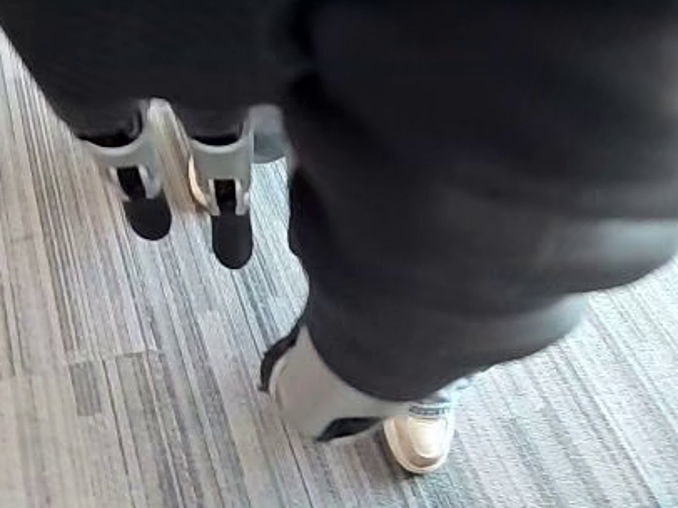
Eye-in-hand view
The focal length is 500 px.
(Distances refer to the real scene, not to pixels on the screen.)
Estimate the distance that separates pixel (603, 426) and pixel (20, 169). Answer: Approximately 951 millimeters
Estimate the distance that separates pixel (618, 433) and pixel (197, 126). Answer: Approximately 862 millimeters
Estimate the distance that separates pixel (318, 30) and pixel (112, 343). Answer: Approximately 646 millimeters
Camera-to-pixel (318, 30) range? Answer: Approximately 52 millimeters
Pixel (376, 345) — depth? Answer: Approximately 74 millimeters
